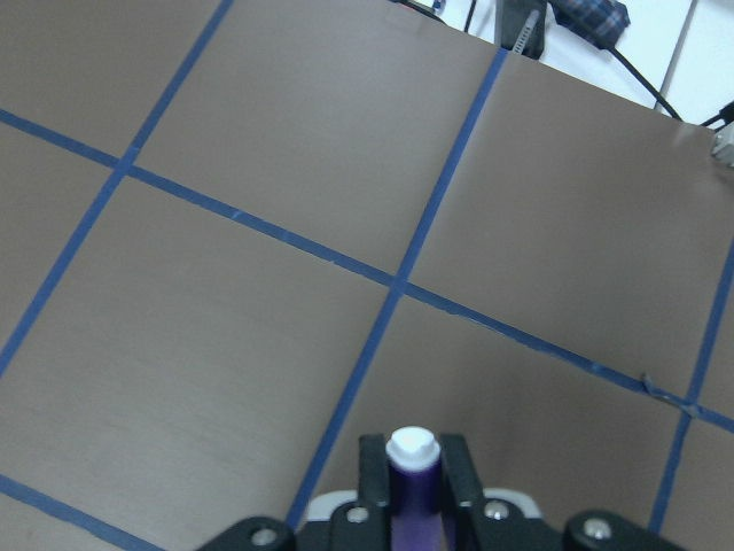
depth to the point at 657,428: 40.5 centimeters.
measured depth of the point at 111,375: 38.6 centimeters.
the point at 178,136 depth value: 43.5 centimeters.
